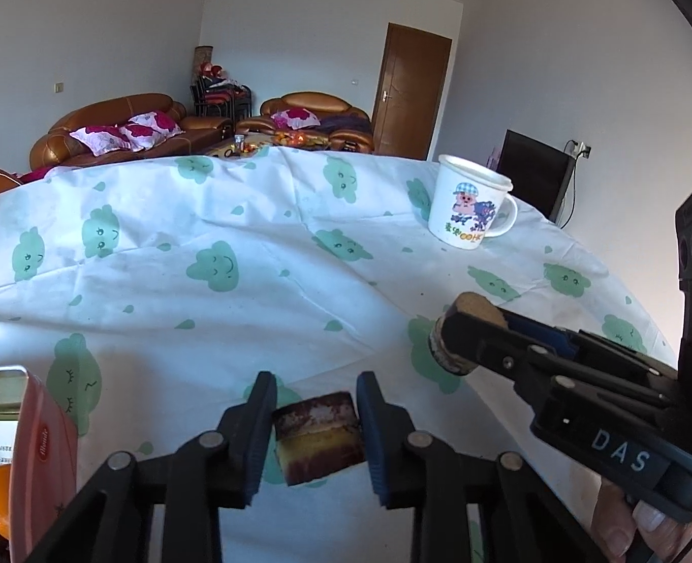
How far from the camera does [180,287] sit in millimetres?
216

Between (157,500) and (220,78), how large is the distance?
445.5 centimetres

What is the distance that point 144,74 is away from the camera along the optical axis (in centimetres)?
232.5

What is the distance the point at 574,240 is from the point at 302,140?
2.007 m

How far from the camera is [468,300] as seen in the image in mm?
149

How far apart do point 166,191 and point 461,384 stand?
0.318 m

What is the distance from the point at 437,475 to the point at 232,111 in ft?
13.645

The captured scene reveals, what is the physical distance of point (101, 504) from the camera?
41mm

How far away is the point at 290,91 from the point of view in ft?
11.938

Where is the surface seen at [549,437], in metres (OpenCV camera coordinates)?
(0.062, 0.044, 0.069)

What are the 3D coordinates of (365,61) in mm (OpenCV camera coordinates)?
(339, -2958, 3423)

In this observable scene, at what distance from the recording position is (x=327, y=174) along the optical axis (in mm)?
364

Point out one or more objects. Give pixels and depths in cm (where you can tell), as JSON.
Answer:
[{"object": "bench", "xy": [223, 321], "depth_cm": 19.7}, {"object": "layered cake slice", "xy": [317, 438], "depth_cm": 9.4}, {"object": "open pink tin", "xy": [43, 458]}]

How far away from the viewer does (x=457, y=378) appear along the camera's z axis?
187 mm

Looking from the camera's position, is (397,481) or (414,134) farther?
(414,134)

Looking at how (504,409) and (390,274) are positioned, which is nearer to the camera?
(504,409)

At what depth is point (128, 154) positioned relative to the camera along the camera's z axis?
5.344 ft
